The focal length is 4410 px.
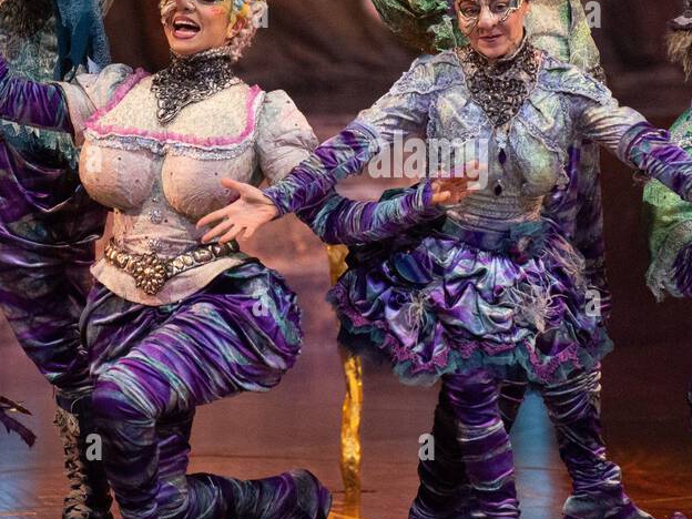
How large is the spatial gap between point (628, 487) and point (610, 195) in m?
4.90

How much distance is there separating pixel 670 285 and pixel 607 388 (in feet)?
17.3

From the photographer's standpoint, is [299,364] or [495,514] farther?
[299,364]

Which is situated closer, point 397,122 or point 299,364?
point 397,122

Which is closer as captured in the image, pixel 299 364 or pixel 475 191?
pixel 475 191

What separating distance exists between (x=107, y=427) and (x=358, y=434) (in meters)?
3.09

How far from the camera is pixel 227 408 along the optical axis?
45.6ft

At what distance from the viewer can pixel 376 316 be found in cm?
871

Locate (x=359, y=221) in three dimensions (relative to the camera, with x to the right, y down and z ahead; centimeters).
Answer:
(3, -8, 866)

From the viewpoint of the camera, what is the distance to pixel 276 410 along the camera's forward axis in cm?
1372

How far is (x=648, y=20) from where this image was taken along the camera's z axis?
19702 mm

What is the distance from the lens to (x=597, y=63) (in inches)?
395

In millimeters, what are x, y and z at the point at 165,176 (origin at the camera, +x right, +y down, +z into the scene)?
(-353, -162, 8647)

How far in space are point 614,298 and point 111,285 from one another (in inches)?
273

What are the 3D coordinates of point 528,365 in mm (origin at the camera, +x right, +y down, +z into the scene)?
(358, 208, 8654)

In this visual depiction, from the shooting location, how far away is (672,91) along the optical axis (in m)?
18.5

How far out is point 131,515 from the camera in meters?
8.49

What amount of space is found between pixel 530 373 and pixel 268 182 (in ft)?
2.15

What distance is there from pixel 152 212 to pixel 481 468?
824 mm

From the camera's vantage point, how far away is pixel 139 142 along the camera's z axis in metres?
8.72

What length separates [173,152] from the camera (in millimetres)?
8662
